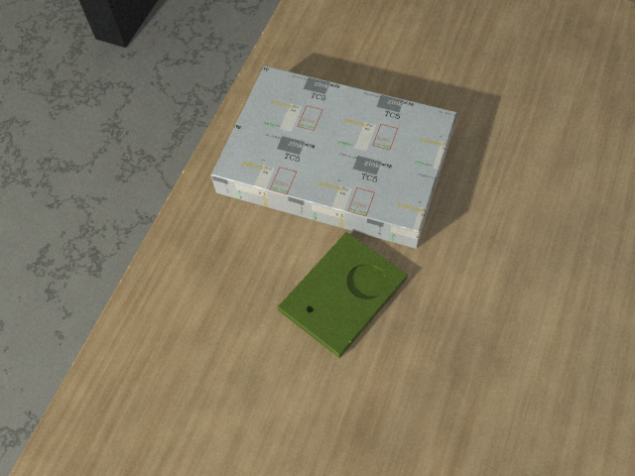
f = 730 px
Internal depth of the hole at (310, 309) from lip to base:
0.6 centimetres
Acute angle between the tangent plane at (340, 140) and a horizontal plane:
0 degrees
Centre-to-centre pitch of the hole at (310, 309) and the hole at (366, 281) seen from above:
5.0 centimetres
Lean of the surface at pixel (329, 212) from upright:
1 degree
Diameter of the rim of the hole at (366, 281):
3.1 centimetres
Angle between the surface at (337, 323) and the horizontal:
0 degrees
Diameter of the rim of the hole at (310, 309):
0.6 centimetres
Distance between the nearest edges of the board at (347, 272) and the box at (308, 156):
0.6 centimetres
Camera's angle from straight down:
28 degrees
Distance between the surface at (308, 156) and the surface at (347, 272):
10.6 centimetres
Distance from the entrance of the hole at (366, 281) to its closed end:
0.4 centimetres
